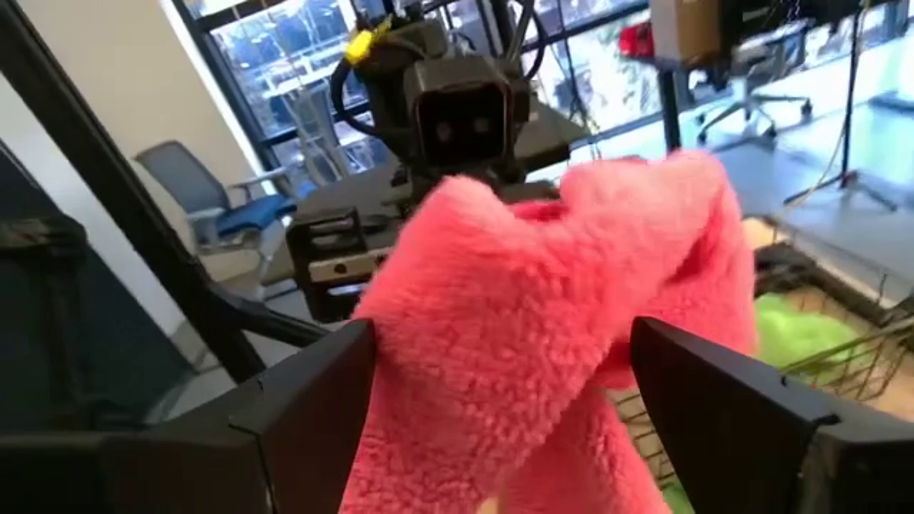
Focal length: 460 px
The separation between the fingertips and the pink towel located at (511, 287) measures 1.7 cm.
